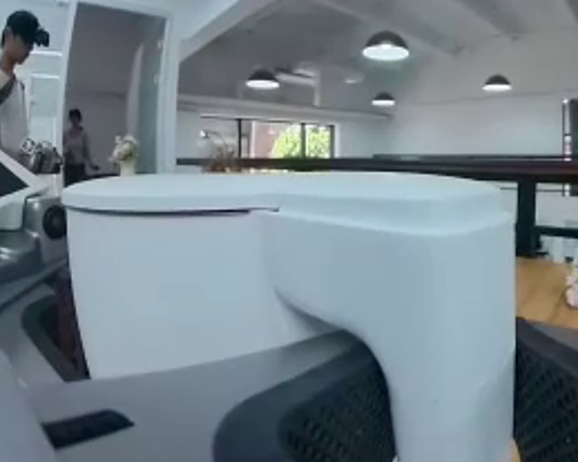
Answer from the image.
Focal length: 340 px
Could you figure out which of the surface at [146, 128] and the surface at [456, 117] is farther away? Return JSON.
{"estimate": "surface at [456, 117]"}
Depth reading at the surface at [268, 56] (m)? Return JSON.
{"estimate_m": 5.73}
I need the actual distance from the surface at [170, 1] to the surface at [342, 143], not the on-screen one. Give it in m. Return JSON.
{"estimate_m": 4.01}
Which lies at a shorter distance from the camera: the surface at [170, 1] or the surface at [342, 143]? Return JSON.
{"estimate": "surface at [170, 1]"}
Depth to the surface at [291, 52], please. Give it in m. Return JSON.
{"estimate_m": 5.77}
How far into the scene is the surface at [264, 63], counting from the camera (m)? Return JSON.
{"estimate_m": 5.74}
